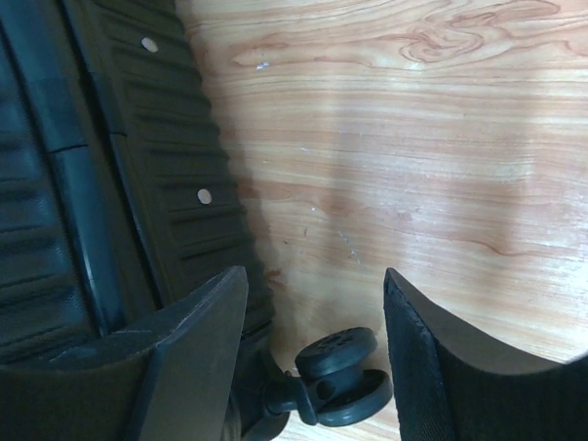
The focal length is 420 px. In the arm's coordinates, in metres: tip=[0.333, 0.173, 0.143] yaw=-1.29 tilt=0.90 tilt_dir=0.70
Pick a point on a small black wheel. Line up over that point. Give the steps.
Small black wheel: pixel (342, 375)
Going straight down, the gripper lands at: (409, 239)
Offset right in the picture: about -0.033 m
Offset up in the picture: about -0.082 m
Picture right, in the arm's axes = (cos(yaw), sin(yaw)) = (cos(-1.29), sin(-1.29)) = (0.277, -0.961)
Picture up, in the arm's axes = (-sin(yaw), cos(yaw)) = (0.961, 0.277)
Move = offset right * picture right + offset up * picture up = -0.033 * (0.277, -0.961) + (-0.082) * (0.961, 0.277) = (-0.088, 0.009) m
Target = tip + move = (0.333, 0.173) + (-0.088, 0.009) = (0.245, 0.182) m
Length of the move = sqrt((-0.088)^2 + 0.009^2) = 0.088 m
Lined up already (within 0.02 m)? 0.088 >= 0.02, so no
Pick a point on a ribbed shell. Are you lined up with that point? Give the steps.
Ribbed shell: pixel (35, 165)
Going straight down, the gripper lands at: (409, 239)
Offset right in the picture: about -0.128 m
Offset up in the picture: about 0.042 m
Picture right, in the arm's axes = (cos(yaw), sin(yaw)) = (cos(-1.29), sin(-1.29)) = (0.277, -0.961)
Picture up, in the arm's axes = (-sin(yaw), cos(yaw)) = (0.961, 0.277)
Move = offset right * picture right + offset up * picture up = -0.128 * (0.277, -0.961) + 0.042 * (0.961, 0.277) = (0.005, 0.135) m
Target = tip + move = (0.333, 0.173) + (0.005, 0.135) = (0.338, 0.308) m
Length of the move = sqrt(0.005^2 + 0.135^2) = 0.135 m
Lined up (within 0.02 m)? 0.135 >= 0.02, so no
